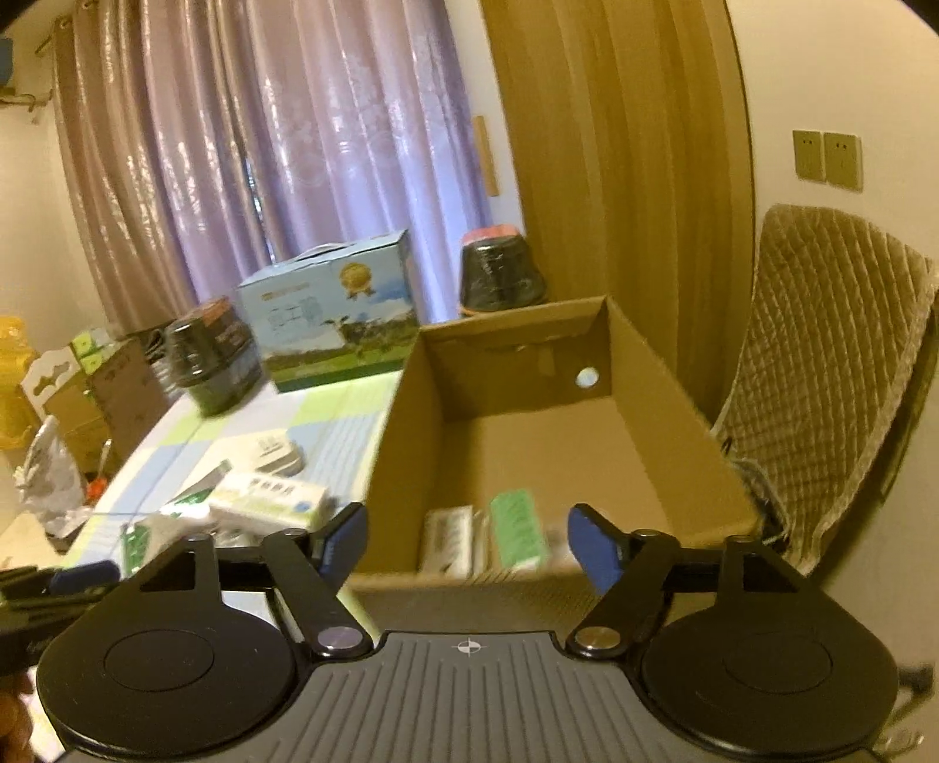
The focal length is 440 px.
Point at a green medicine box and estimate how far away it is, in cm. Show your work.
Position in the image: (520, 528)
Opposite edges: (492, 537), (539, 524)
Apparent span = √((539 − 492)² + (537 − 524)²) = 49 px
Actual span ≈ 3.5 cm
Depth = focal length × actual span ÷ apparent span = 440 × 3.5 ÷ 49 = 31.4 cm
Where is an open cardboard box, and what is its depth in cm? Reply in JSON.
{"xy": [657, 423], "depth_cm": 34.1}
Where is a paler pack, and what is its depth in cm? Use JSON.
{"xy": [448, 537], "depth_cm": 34.5}
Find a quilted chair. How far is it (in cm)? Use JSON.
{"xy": [822, 375], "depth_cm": 52.9}
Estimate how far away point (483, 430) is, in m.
0.507
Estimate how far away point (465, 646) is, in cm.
5.7
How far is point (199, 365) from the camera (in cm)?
62.6
